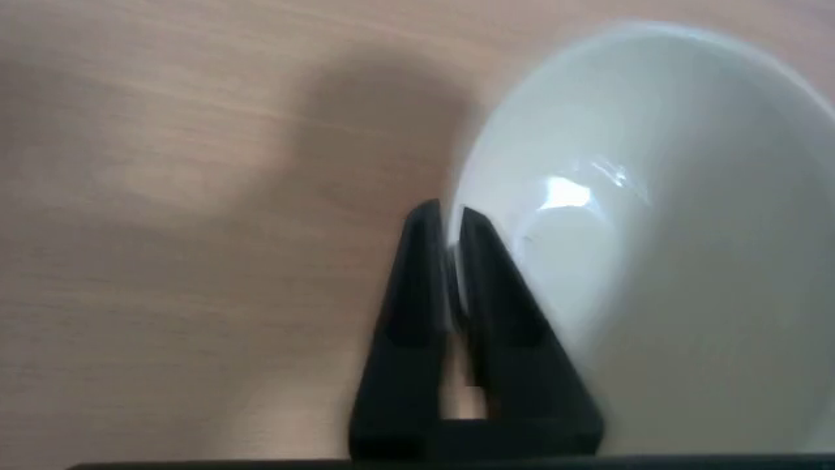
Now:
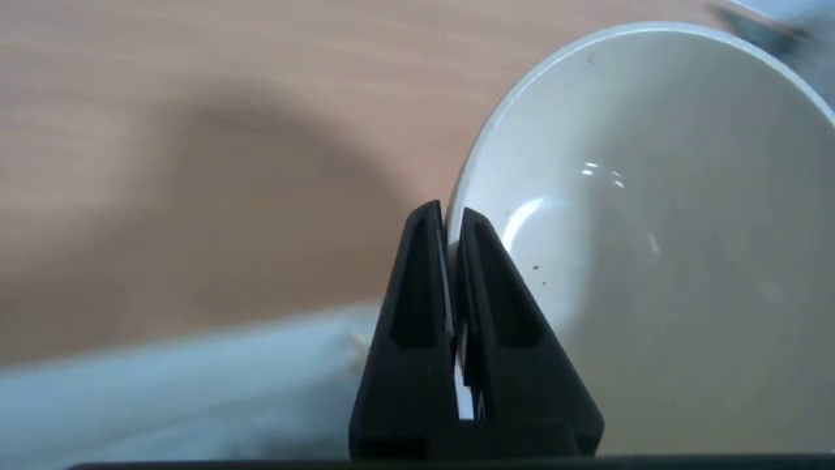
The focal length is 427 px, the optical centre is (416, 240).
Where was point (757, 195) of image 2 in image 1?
out of view
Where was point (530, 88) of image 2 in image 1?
moved
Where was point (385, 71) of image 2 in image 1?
hidden
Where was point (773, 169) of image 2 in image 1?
out of view
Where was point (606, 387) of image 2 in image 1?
out of view
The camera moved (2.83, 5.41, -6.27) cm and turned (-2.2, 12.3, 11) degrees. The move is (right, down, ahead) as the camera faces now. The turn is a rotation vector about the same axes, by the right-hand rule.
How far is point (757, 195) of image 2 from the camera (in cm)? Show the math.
Same point in image 1: out of view, so can't triangulate
Depth ≈ 15.0 cm
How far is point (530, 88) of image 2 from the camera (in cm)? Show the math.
Same point in image 1: it moved, so can't triangulate
Depth ≈ 12.2 cm
